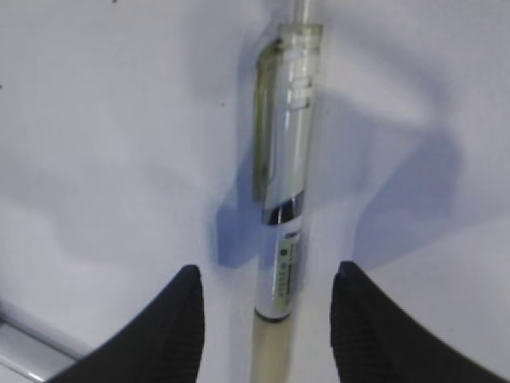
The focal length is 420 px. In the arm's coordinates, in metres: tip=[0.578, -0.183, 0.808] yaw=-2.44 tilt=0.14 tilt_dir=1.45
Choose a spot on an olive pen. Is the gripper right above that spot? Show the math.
Olive pen: at (284, 221)
Spot straight below the gripper: (265, 271)
Gap right in the image ~ 0.006 m
Gap up in the image ~ 0.016 m
Image right, in the arm's axes = (cos(yaw), sin(yaw)) = (cos(-2.44), sin(-2.44)) = (-0.764, -0.645)
Image up, in the arm's axes = (-sin(yaw), cos(yaw)) = (0.645, -0.764)
Move = gap right * image right + gap up * image up = 0.006 * (-0.764, -0.645) + 0.016 * (0.645, -0.764) = (0.006, -0.016) m
Target = tip + move = (0.578, -0.183) + (0.006, -0.016) = (0.584, -0.199) m
Length of the move = sqrt(0.006**2 + (-0.016)**2) = 0.017 m
Lined up (within 0.02 m)? 0.017 < 0.02, so yes
